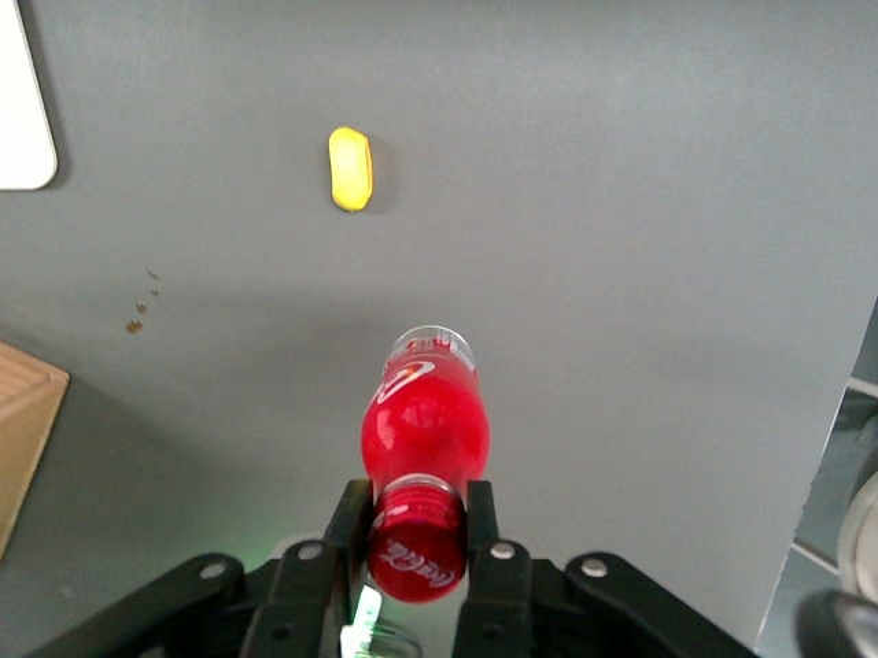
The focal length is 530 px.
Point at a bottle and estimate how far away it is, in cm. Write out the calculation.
Position in the image: (425, 421)
Edge pixels: (364, 464), (484, 464)
Size in pixels = 484 - 364 = 120 px
Real size ~ 4.2 cm
Depth = focal length * real size / size in pixels = 530 * 4.2 / 120 = 18.6 cm
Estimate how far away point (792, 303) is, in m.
0.622
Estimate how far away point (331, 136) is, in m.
0.557
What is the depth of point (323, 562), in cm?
10.7
